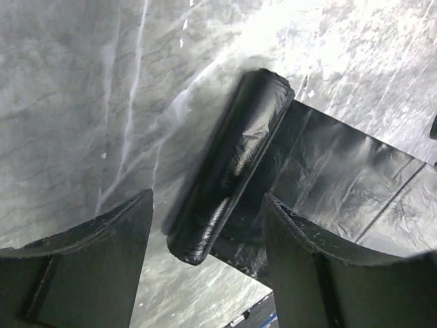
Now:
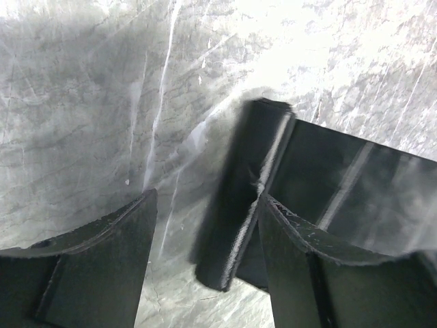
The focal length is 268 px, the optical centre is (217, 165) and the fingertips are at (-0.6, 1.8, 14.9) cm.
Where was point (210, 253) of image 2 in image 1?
[189, 227]
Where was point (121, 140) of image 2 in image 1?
[95, 110]
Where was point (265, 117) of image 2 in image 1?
[261, 90]
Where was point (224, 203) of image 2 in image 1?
[209, 180]
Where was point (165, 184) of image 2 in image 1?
[145, 157]
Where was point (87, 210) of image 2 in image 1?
[62, 186]
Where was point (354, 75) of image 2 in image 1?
[346, 41]
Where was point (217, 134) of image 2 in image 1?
[200, 104]
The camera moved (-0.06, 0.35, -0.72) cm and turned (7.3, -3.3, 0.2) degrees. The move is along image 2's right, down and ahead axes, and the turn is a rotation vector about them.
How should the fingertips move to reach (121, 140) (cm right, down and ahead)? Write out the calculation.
Match in image 1: (95, 110)
Lens distortion: small
Corrected for the turn = (95, 110) rotated by (-7.3, 3.3, -0.2) degrees = (115, 146)
Disparity in x = 115 - 121 = -6 px, too small to triangulate
Depth by eye ≈ 13.3 cm
Right of the camera = (x - centre x) × depth / focal length = (121 - 217) × 13.3 / 268 = -4.8 cm
Down from the camera = (y - centre y) × depth / focal length = (140 - 165) × 13.3 / 268 = -1.2 cm
From the fingertips = (right, down, depth) - fingertips = (-4.8, -1.2, 13.3) - (-0.6, 1.8, 14.9) = (-4.2, -3.0, -1.6) cm
Is that point where the fingertips would close? no
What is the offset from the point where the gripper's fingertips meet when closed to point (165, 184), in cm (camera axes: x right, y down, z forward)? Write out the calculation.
Match in image 1: (145, 157)
Lens distortion: small
Corrected for the turn = (145, 157) rotated by (-7.3, 3.3, -0.2) degrees = (161, 191)
Disparity in y = 191 - 184 = 7 px, too small to triangulate
Depth by eye ≈ 15.6 cm
Right of the camera = (x - centre x) × depth / focal length = (165 - 217) × 15.6 / 268 = -3.0 cm
Down from the camera = (y - centre y) × depth / focal length = (184 - 165) × 15.6 / 268 = 1.1 cm
From the fingertips = (right, down, depth) - fingertips = (-3.0, 1.1, 15.6) - (-0.6, 1.8, 14.9) = (-2.4, -0.7, 0.7) cm
Is that point where the fingertips would close? maybe
